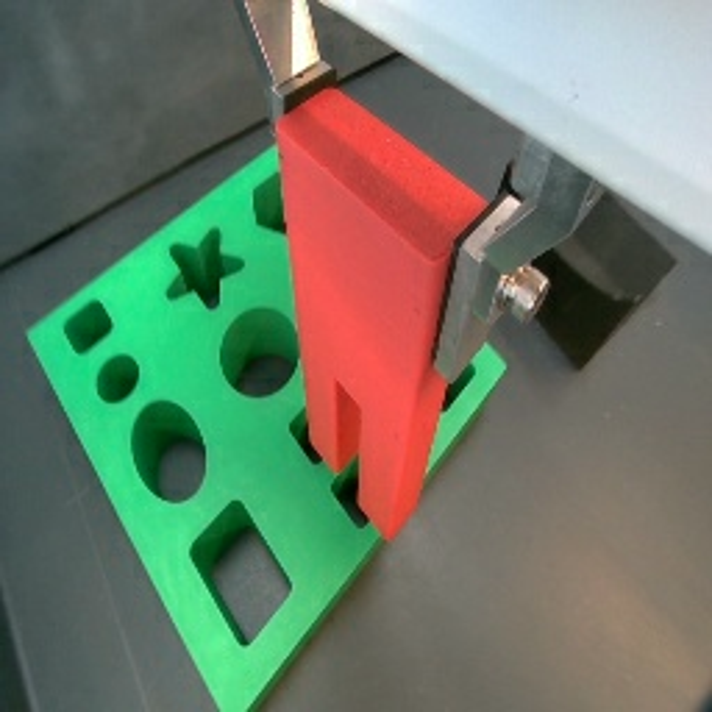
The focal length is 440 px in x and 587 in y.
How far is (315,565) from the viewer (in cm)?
24.3

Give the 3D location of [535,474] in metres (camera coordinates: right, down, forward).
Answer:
(0.139, 0.064, 0.322)

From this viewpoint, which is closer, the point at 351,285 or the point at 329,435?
the point at 351,285

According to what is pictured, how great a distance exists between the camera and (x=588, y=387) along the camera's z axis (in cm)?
35.2

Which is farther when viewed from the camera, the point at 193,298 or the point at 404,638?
the point at 193,298

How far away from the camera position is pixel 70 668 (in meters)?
0.259

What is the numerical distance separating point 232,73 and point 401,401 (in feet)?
1.212

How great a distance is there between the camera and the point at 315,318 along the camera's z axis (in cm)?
16.8

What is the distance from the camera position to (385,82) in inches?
19.00

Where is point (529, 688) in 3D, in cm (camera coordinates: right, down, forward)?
(11.4, 15.4, 26.9)

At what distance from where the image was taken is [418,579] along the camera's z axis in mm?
290

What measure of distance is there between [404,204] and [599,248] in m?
0.351

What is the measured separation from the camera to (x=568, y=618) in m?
0.285

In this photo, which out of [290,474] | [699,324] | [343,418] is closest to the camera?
[343,418]

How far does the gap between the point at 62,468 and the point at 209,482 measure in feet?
0.422

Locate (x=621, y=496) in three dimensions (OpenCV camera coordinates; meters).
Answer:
(0.202, 0.076, 0.319)

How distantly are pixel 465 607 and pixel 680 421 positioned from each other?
215mm

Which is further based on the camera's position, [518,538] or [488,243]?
[518,538]

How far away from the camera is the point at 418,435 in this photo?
164 millimetres

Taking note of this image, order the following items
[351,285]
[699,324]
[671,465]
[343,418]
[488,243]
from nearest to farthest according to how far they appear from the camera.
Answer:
[488,243] → [351,285] → [343,418] → [671,465] → [699,324]

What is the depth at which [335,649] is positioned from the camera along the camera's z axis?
0.891 feet

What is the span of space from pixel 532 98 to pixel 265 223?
329 mm

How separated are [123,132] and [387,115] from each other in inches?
10.17
